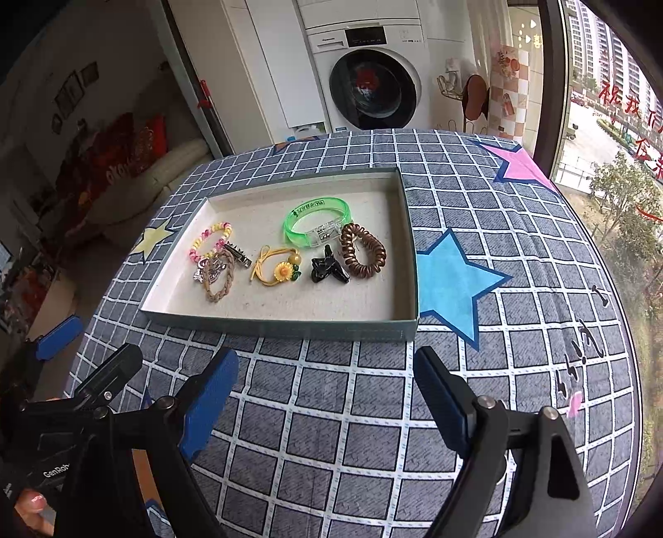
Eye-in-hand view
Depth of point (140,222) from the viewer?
111.6 cm.
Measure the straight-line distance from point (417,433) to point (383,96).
135.5 cm.
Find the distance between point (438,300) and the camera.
20.7 cm.
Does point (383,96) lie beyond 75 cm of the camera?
Yes.
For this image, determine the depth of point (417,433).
14.8 cm.
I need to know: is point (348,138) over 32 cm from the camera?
Yes.
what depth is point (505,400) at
14.1 cm.
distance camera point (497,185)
28.0 cm.
